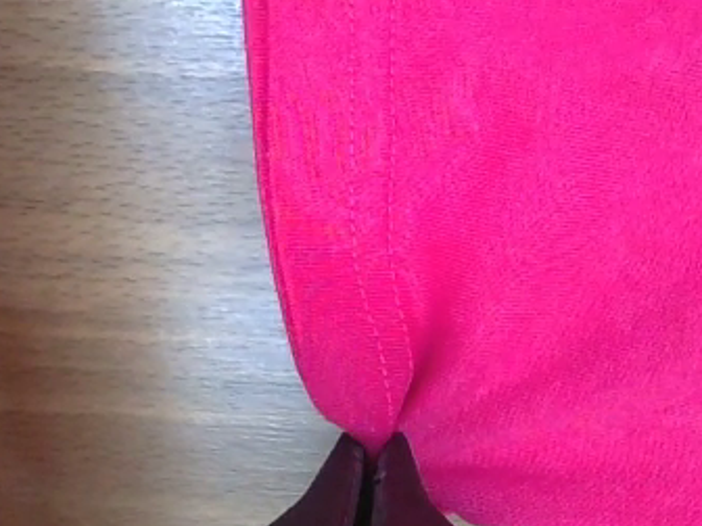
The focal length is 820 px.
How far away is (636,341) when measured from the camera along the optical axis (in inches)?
5.51

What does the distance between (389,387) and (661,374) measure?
49 millimetres

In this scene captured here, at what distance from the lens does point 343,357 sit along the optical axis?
149mm

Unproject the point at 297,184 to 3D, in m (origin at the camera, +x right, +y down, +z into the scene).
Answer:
(-0.009, -0.013, 0.144)

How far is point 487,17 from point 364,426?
0.244ft

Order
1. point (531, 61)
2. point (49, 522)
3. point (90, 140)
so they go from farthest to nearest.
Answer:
point (49, 522), point (90, 140), point (531, 61)

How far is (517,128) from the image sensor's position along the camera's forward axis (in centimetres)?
13.7

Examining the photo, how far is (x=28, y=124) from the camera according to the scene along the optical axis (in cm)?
15.7

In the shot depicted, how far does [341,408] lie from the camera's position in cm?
15.1

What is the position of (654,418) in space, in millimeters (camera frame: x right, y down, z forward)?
(55, 28, 143)

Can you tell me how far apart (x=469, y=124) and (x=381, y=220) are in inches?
0.86

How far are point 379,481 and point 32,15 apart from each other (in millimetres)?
102

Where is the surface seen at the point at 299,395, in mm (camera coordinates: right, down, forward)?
(-10, 26, 161)

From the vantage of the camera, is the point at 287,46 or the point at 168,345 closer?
the point at 287,46

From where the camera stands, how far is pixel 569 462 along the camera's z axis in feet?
0.48

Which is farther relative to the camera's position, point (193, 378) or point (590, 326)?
point (193, 378)

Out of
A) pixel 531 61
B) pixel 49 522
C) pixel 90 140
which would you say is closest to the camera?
pixel 531 61

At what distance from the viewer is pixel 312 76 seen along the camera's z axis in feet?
0.46

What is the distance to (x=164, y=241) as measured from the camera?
0.517 ft

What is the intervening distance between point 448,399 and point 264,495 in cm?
4.8

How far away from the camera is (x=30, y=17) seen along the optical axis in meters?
0.15

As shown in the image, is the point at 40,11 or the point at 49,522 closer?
the point at 40,11

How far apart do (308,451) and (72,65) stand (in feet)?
0.28
